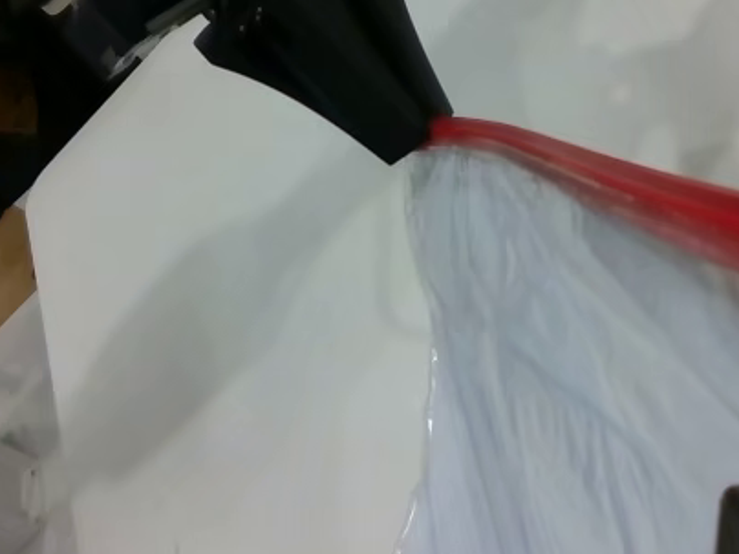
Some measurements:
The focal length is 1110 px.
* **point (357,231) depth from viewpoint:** 53 cm
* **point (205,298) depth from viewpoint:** 60 cm
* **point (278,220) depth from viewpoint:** 59 cm
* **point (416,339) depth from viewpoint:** 47 cm
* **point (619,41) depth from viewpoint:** 48 cm
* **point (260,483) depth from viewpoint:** 50 cm
